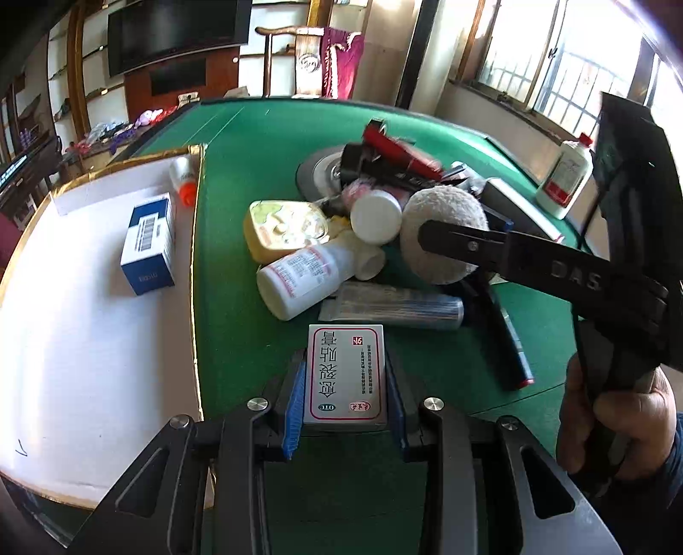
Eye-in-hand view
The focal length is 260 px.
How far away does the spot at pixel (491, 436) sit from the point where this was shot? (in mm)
66 millimetres

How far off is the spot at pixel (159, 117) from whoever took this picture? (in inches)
52.4 inches

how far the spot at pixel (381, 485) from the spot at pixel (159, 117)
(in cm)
238.2 centimetres

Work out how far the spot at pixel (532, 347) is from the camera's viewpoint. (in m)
0.187 metres

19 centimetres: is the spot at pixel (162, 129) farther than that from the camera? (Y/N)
Y

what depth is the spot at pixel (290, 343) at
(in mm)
156 millimetres

